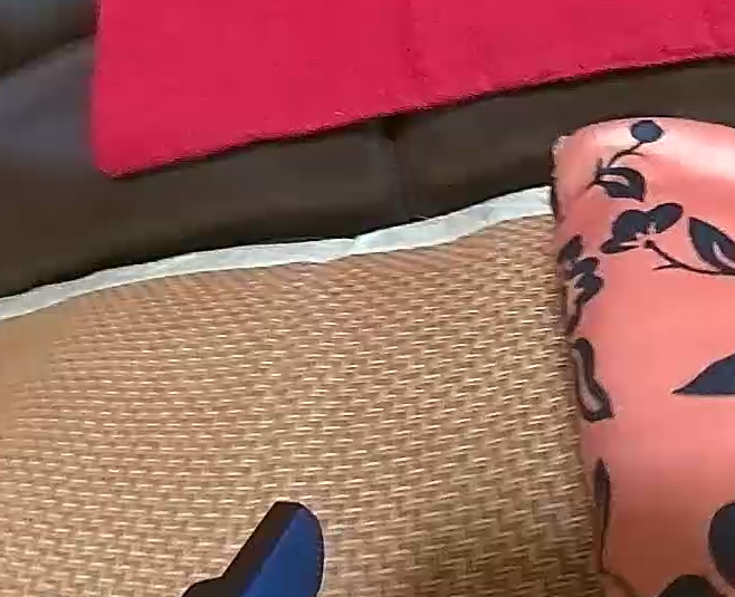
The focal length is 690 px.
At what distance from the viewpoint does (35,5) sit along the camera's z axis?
20.30 inches

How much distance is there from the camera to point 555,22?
413mm

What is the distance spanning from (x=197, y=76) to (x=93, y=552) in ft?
1.107

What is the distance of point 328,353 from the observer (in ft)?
1.075

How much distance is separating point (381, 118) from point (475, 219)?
105mm

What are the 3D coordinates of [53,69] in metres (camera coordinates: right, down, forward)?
(-0.274, -0.184, 0.511)

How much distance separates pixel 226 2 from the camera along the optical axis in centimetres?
46.4

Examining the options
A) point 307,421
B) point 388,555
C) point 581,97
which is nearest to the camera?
point 388,555

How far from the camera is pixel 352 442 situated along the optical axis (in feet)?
0.912

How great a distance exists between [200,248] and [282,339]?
19.4 cm

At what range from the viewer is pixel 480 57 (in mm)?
431

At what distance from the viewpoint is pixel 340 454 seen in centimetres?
27.4

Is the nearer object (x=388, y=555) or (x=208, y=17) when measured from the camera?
(x=388, y=555)

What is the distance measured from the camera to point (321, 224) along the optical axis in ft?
1.615

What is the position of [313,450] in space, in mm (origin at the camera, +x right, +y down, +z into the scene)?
(-24, 61, 279)

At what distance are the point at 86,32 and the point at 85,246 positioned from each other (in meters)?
0.171

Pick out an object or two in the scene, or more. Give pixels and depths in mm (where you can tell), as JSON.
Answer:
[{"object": "woven mat", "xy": [234, 427]}, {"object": "dark brown cushion", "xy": [126, 193], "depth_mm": 506}]

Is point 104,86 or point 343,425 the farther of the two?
point 104,86
